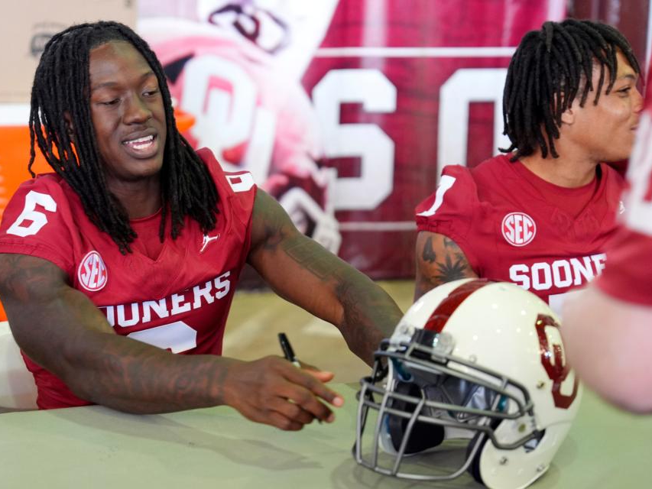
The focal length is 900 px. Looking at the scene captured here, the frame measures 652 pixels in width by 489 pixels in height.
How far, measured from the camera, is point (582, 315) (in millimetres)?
861

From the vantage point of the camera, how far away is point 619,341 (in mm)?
813

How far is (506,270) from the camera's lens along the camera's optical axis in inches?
79.7

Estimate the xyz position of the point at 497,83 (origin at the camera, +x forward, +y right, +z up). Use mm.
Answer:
(4614, 877, 824)

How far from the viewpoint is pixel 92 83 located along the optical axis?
1833 millimetres

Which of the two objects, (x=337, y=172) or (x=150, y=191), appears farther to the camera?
(x=337, y=172)

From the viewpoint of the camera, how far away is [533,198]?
2.09 metres

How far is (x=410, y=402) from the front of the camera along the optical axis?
4.02ft

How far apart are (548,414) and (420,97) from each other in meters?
3.46

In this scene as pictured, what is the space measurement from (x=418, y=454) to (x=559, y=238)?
82cm

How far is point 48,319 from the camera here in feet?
5.17

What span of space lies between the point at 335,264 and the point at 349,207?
2.69 meters

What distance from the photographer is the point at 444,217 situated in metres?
2.04

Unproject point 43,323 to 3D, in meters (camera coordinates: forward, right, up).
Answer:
(1.58, -0.50, -0.14)

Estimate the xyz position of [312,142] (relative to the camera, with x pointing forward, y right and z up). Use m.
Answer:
(4.50, -0.07, 0.51)

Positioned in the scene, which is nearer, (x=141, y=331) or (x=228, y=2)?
(x=141, y=331)

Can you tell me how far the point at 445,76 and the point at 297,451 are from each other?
3476 mm

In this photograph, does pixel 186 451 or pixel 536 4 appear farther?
pixel 536 4

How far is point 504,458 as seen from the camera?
1276mm

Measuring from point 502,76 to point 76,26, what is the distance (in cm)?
305

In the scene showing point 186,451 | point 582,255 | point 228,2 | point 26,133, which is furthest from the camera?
point 228,2

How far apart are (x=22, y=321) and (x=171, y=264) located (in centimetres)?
32

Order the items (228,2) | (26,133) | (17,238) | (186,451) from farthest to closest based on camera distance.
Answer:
(228,2)
(26,133)
(17,238)
(186,451)
